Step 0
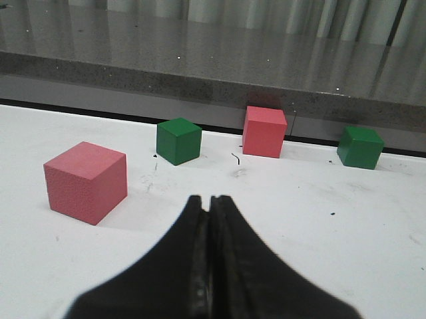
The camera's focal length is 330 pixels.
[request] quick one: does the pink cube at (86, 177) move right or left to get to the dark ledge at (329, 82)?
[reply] right
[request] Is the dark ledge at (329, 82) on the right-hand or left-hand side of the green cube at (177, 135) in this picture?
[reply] right
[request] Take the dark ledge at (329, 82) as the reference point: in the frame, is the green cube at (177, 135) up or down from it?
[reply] down
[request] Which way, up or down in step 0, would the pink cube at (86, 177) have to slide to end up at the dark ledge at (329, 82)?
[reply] up
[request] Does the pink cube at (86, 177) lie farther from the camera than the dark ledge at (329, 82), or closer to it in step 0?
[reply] closer
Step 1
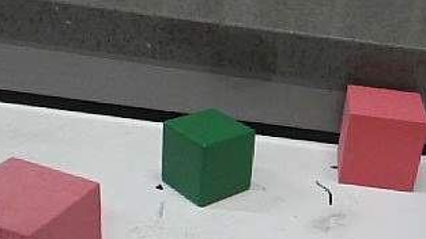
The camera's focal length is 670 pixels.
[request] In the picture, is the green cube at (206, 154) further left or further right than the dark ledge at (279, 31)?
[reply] left
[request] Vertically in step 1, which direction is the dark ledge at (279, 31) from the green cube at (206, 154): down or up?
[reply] up
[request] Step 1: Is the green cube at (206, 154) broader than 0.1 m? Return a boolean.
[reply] false
